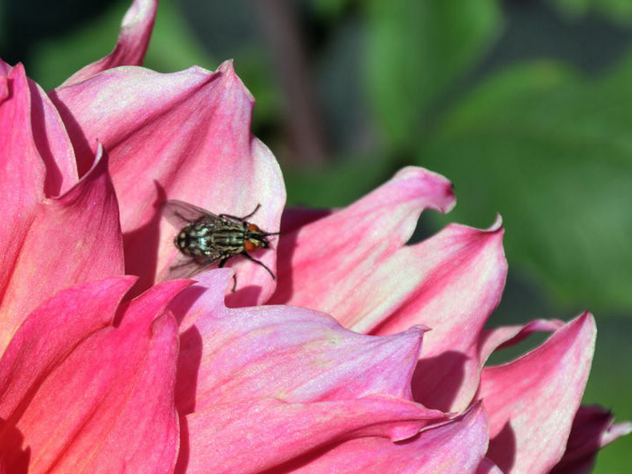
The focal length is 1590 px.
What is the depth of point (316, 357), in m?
0.155
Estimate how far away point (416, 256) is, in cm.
17.3
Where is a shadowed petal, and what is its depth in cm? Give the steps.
Location: (280, 353)
Edge pixels: (181, 342), (412, 369)
Apparent size = sqrt((412 - 181)^2 + (369 - 342)^2) = 233 px
Physical size ≈ 2.3 cm
Distance = focal length * physical size / apparent size = 1590 * 2.3 / 233 = 15.7 cm
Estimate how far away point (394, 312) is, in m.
0.172
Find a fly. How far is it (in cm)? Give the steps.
Location: (213, 237)
Edge pixels: (165, 217), (269, 247)
Apparent size = sqrt((269 - 165)^2 + (247 - 217)^2) = 108 px
Physical size ≈ 1.3 cm
Distance = focal length * physical size / apparent size = 1590 * 1.3 / 108 = 19.1 cm
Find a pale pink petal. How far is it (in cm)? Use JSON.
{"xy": [59, 255], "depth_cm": 15.7}
